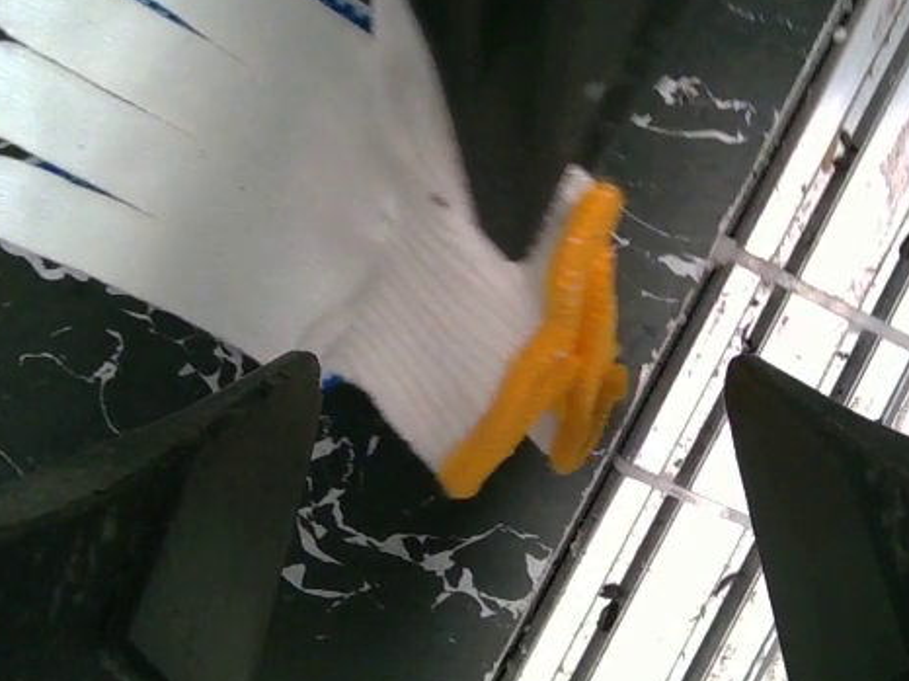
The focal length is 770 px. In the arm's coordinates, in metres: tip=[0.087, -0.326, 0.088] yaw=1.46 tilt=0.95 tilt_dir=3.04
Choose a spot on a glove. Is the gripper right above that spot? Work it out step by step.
Glove: at (264, 153)
Going straight down, the gripper lands at: (522, 371)
Error right in the picture ≈ -0.080 m
Error up in the picture ≈ 0.062 m
Picture right, in the arm's axes = (cos(yaw), sin(yaw)) = (cos(1.46), sin(1.46)) = (0.111, 0.994)
Picture up, in the arm's axes = (-sin(yaw), cos(yaw)) = (-0.994, 0.111)
Move = error right × picture right + error up × picture up = -0.080 × (0.111, 0.994) + 0.062 × (-0.994, 0.111) = (-0.071, -0.073) m
Target = tip + move = (0.087, -0.326) + (-0.071, -0.073) = (0.016, -0.399) m
Length of the move = √((-0.071)² + (-0.073)²) = 0.102 m
Lined up (within 0.02 m)? 0.102 ≥ 0.02, so no
